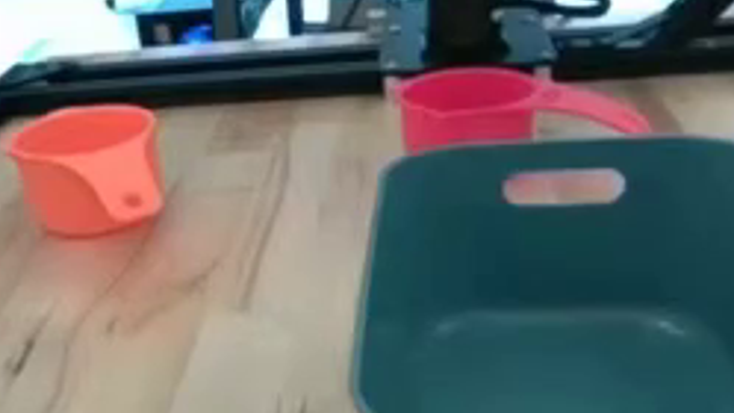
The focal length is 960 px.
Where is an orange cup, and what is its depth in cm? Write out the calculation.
Location: (69, 166)
Opposite edges: (21, 177), (156, 164)
Size in pixels = sqrt((156 - 21)^2 + (177 - 164)^2) = 136 px
Physical size ≈ 7.6 cm
Depth = focal length * physical size / size in pixels = 960 * 7.6 / 136 = 53.6 cm
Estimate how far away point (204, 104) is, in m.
0.76
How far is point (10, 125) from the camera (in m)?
0.78
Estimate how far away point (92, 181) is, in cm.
53.3
